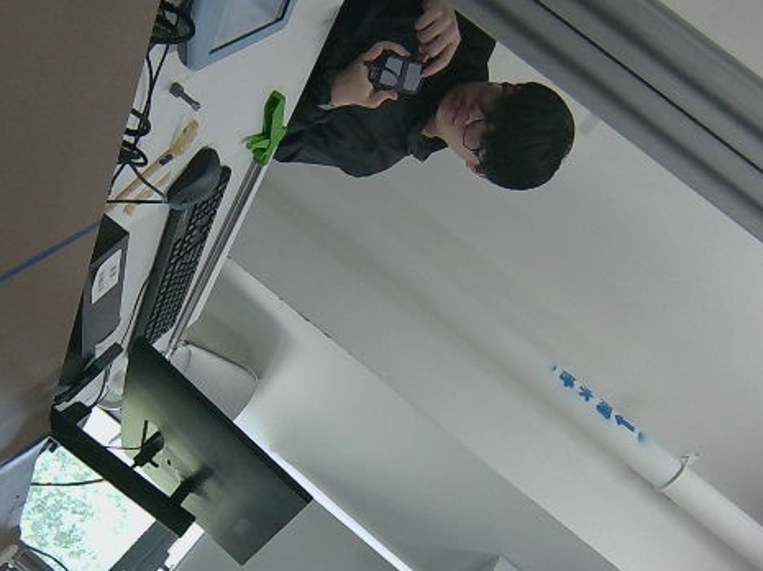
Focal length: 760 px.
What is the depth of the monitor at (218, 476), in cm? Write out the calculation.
True size ≈ 31.2 cm
Opposite edges: (124, 386), (276, 531)
Apparent size = √((276 − 124)² + (531 − 386)²) = 210 px
Depth = focal length × true size ÷ apparent size = 760 × 31.2 ÷ 210 = 112.9 cm
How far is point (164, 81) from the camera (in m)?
0.899
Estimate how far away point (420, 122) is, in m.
1.538
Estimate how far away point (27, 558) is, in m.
1.307
